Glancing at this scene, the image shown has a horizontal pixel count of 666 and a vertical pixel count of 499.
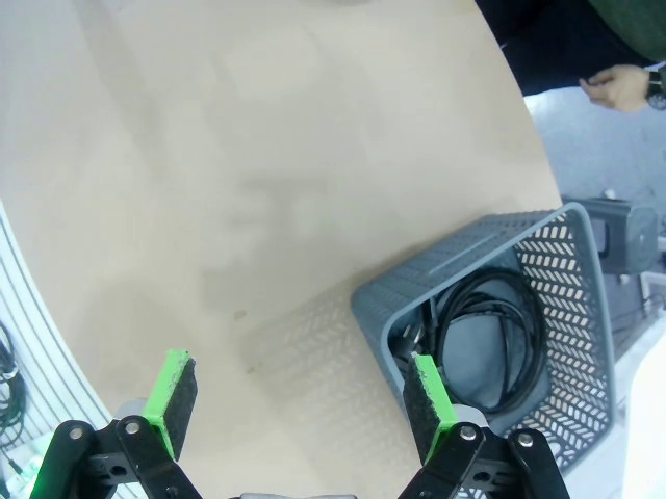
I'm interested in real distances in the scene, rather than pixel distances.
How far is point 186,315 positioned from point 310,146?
204mm

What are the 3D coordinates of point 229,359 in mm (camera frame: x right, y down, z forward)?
(-104, 101, 361)

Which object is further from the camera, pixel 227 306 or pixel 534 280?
pixel 534 280

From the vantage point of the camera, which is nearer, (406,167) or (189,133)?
(189,133)

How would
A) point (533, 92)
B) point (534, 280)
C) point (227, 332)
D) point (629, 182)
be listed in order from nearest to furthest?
1. point (227, 332)
2. point (534, 280)
3. point (533, 92)
4. point (629, 182)

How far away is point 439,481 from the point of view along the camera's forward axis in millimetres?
69

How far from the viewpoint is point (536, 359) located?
0.40 meters

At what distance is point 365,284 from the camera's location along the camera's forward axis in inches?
14.90

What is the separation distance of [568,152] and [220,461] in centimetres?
173.4

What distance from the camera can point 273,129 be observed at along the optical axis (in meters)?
0.34

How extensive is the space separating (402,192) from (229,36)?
0.784ft

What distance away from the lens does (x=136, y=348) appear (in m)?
0.34

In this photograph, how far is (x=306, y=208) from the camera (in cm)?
36.0

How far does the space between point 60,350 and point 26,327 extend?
0.166ft

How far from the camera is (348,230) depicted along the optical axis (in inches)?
14.60

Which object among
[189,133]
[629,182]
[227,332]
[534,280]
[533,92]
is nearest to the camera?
[189,133]

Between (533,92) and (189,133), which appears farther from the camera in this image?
(533,92)

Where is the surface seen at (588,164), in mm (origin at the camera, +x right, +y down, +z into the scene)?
(1199, -440, 1454)

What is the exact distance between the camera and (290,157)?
351 mm

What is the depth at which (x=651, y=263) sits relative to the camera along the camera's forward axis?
1.16m

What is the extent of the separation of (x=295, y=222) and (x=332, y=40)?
0.20 meters

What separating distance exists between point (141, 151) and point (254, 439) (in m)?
0.32

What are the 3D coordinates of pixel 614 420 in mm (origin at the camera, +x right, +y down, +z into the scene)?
(344, 199, 339)
